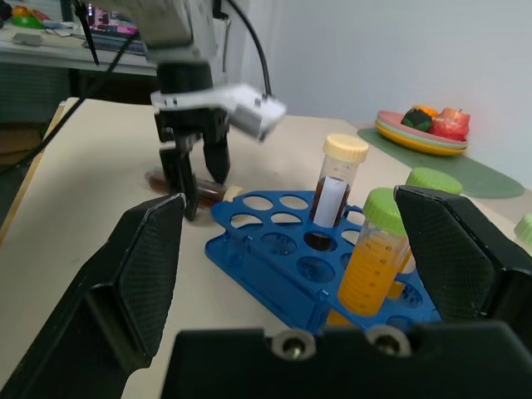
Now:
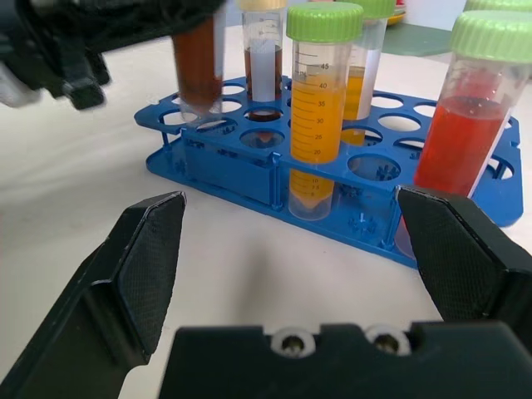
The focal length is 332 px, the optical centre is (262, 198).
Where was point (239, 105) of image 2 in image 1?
[300, 221]
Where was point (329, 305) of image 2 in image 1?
out of view
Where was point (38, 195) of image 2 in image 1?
hidden
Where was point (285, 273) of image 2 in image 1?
out of view
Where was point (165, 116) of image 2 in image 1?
[234, 216]
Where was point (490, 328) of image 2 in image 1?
on the gripper
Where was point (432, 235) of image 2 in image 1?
on the gripper
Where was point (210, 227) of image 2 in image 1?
hidden
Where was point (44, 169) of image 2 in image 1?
hidden
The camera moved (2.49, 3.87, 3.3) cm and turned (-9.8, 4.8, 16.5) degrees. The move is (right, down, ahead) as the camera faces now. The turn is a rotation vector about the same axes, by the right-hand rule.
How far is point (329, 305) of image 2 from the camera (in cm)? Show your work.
Match in image 1: out of view, so can't triangulate
Estimated depth ≈ 15.9 cm
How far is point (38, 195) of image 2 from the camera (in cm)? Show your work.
Match in image 1: hidden, so can't triangulate
Estimated depth ≈ 22.9 cm
